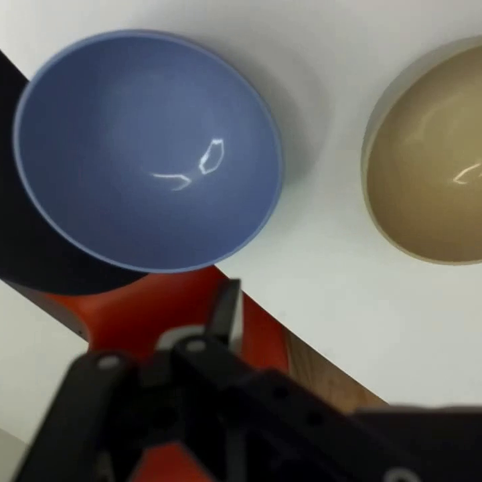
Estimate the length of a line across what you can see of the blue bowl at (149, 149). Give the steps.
Real size ≈ 15.0 cm
Edge pixels: (53, 57), (242, 246)
Size in pixels = √((242 - 53)² + (246 - 57)²) = 267 px
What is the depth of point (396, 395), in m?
0.527
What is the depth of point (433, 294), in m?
0.452
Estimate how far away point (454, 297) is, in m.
0.455
